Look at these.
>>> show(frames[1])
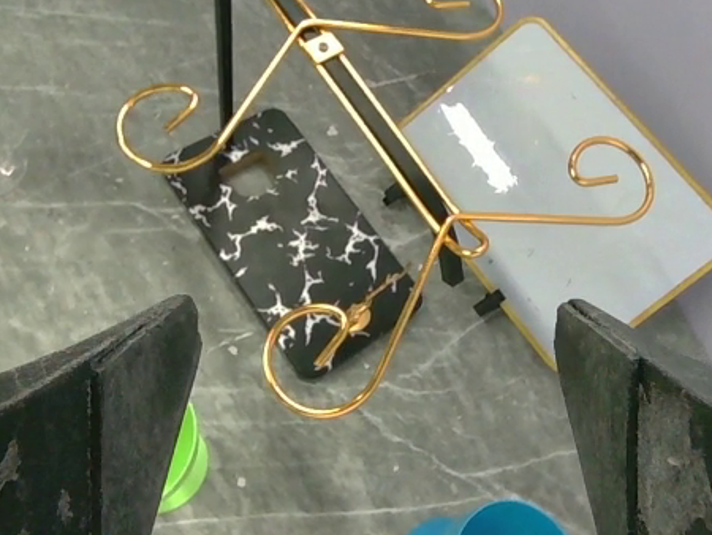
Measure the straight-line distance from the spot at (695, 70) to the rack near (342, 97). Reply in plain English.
The rack near (342, 97) lies at a distance from the spot at (695, 70) of about 14.7in.
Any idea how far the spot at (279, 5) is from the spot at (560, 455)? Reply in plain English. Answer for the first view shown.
The actual distance between the spot at (279, 5) and the spot at (560, 455) is close to 18.0in.
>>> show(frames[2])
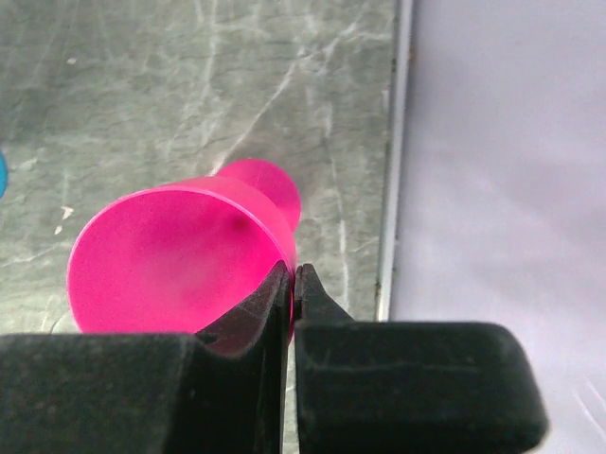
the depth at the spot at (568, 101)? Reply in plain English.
The distance between the camera and the spot at (568, 101) comes out to 9.1in.
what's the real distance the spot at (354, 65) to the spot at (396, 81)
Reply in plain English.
The vector from the spot at (354, 65) to the spot at (396, 81) has a length of 1.9in.
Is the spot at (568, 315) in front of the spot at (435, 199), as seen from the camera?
yes
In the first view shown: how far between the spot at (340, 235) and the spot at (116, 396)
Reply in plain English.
The distance of the spot at (340, 235) from the spot at (116, 396) is about 19.9in.
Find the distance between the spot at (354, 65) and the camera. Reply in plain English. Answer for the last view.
The spot at (354, 65) sits 13.3in from the camera.
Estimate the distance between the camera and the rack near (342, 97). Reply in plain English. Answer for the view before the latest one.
The camera is separated from the rack near (342, 97) by 13.9in.
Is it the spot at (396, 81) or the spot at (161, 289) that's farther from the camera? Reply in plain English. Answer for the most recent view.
Seen from the camera, of the spot at (396, 81) and the spot at (161, 289) the further one is the spot at (396, 81).
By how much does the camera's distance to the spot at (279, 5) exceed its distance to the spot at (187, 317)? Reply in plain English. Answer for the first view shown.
Subtracting the depth of the spot at (187, 317) from that of the spot at (279, 5) gives 8.8in.
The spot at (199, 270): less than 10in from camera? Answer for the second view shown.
yes
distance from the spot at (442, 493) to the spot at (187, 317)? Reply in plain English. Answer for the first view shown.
As the crow flies, the spot at (442, 493) to the spot at (187, 317) is 18.2in.
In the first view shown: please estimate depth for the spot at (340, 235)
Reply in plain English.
The camera sees the spot at (340, 235) at a depth of 23.9in.
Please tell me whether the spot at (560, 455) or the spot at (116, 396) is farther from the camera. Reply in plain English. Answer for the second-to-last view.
Ranking the spot at (560, 455) and the spot at (116, 396) by depth, the farther comes out as the spot at (560, 455).
